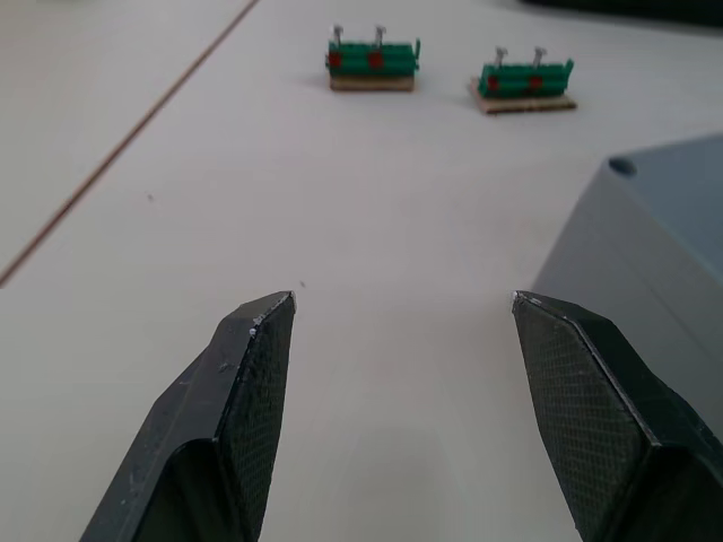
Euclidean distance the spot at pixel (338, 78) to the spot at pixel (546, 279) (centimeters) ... 15.5
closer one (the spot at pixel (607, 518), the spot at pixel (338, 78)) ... spot at pixel (607, 518)
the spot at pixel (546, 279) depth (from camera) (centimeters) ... 13.0
